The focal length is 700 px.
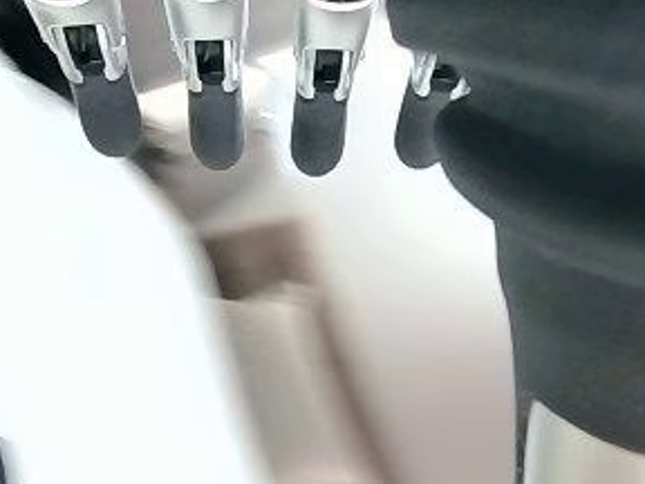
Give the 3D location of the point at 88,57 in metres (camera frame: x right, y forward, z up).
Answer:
(-0.051, 0.153, 0.040)

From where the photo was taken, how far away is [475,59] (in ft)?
0.210

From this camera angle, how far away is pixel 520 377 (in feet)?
0.264

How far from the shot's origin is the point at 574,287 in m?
0.070

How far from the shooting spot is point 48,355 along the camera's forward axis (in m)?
0.618

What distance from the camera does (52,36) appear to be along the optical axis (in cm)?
14.4

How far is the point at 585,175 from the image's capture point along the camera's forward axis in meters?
0.064

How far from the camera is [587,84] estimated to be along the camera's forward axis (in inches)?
2.32

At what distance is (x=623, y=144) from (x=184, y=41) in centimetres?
12.8

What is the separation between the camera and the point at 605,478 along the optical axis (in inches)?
2.99

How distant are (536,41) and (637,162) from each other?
13mm

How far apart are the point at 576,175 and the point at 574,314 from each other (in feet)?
0.048

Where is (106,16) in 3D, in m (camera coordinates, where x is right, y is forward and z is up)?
(-0.044, 0.143, 0.045)

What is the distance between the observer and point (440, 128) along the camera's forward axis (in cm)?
7.5

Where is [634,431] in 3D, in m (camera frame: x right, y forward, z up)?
(0.031, 0.072, -0.019)
